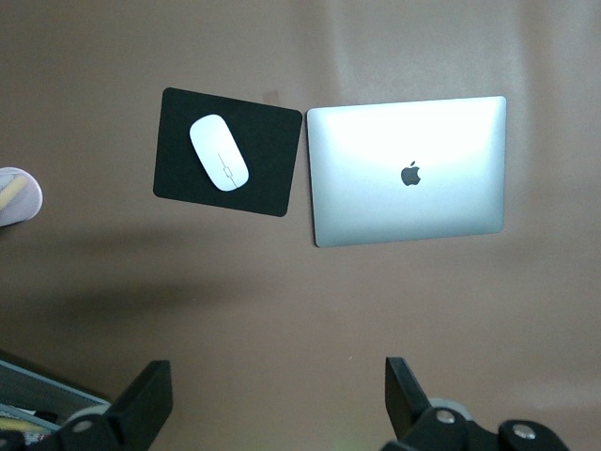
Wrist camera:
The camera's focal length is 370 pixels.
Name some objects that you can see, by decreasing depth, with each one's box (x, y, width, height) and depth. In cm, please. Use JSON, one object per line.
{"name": "silver laptop", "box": [307, 97, 199, 150], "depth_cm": 55.7}
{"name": "black mouse pad", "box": [153, 87, 149, 129], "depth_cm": 54.2}
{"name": "white computer mouse", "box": [190, 115, 59, 77], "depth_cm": 52.2}

